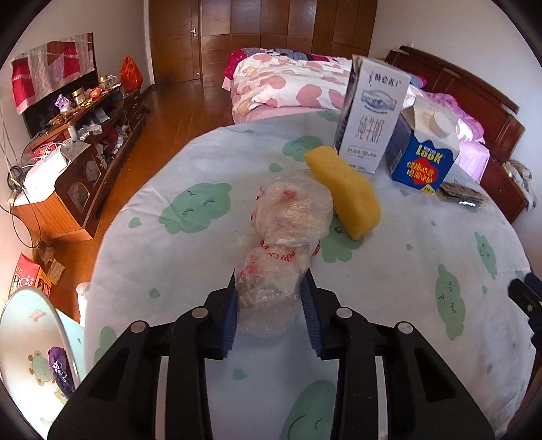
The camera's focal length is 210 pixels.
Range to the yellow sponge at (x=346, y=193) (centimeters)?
Approx. 15.2 centimeters.
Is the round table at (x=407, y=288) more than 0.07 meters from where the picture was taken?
Yes.
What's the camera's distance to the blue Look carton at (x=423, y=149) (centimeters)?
Approx. 18.0 centimeters.
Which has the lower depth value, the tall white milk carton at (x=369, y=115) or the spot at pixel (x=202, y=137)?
The tall white milk carton at (x=369, y=115).
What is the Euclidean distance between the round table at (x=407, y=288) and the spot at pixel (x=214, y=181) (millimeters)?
Approx. 191 millimeters.
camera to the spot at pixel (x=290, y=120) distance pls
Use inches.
Approx. 11.0 inches.
